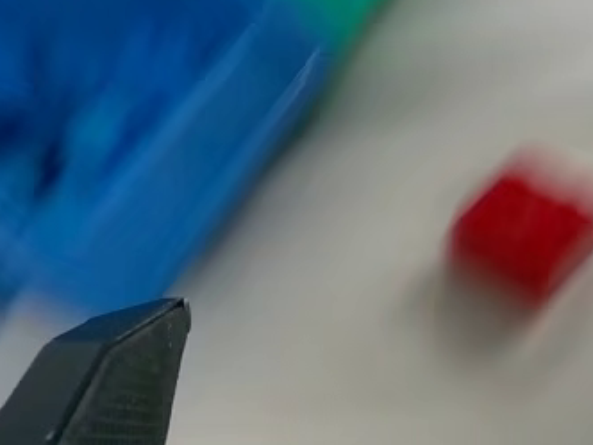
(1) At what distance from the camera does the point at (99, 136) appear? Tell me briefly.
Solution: In camera coordinates, the point at (99, 136) has a depth of 27.7 cm.
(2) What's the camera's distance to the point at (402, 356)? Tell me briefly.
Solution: The range from the camera to the point at (402, 356) is 19.5 cm.
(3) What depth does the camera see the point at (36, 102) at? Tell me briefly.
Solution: From where the picture was taken, the point at (36, 102) is about 30.5 cm away.
